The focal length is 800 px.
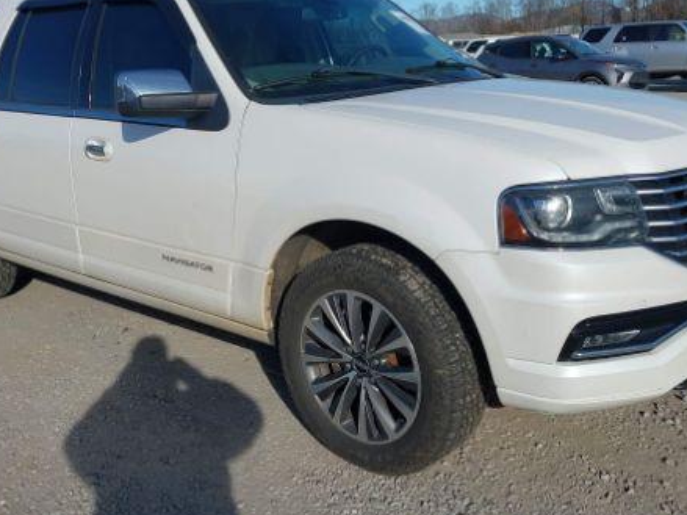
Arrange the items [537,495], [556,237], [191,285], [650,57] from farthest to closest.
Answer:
[650,57], [191,285], [537,495], [556,237]

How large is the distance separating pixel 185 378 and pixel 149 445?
2.17 ft

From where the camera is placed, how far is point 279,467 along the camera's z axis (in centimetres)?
326

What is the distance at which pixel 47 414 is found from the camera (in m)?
3.80

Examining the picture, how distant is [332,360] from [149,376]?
4.55 ft

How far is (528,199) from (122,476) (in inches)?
76.7

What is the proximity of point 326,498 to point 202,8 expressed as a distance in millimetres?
2190

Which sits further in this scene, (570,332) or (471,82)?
(471,82)

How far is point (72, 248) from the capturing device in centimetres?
421

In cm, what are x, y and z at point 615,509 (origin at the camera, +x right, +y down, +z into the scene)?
(98, 90, 292)

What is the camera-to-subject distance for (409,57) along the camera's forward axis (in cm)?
402

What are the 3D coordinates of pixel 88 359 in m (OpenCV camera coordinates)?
(-1.40, 0.56, 4.41)

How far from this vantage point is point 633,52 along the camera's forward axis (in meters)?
21.6

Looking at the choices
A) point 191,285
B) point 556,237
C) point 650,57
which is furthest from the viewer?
point 650,57

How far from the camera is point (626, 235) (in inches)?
102

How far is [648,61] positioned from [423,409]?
2078 cm

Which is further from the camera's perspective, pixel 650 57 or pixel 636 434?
pixel 650 57

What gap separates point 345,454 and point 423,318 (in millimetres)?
772

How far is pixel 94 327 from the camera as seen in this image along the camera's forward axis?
4867 millimetres

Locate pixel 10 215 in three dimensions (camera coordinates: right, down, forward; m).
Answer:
(-1.91, -0.24, 4.57)

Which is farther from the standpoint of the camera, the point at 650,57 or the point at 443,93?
the point at 650,57

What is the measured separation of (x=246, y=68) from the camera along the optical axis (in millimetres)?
3459

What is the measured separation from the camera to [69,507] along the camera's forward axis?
3054 millimetres
